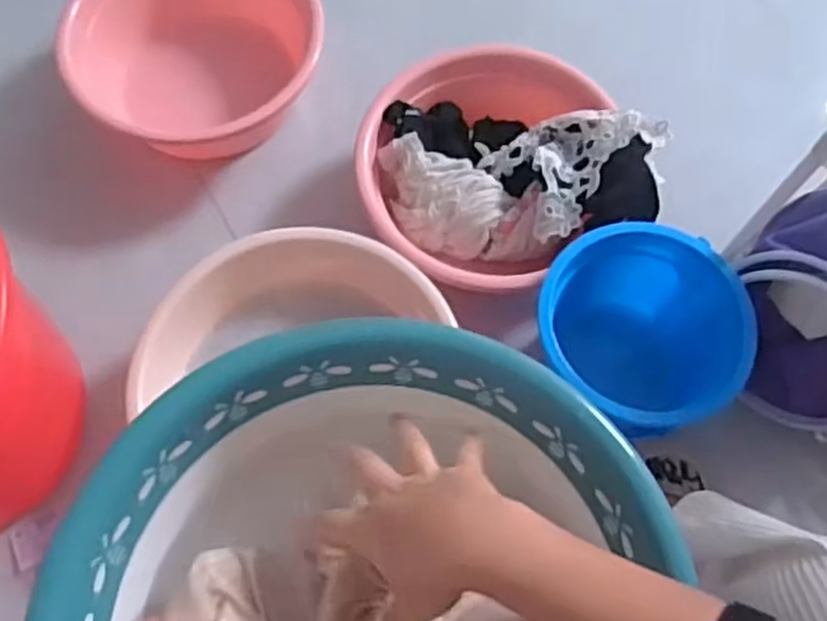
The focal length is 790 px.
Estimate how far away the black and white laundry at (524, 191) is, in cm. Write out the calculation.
Edge pixels: (381, 169), (661, 182)
Actual size: about 31.3 cm
Apparent size = sqrt((661 - 381)^2 + (182 - 169)^2) = 280 px
Distance from the camera = focal length * actual size / apparent size = 790 * 31.3 / 280 = 88.3 cm
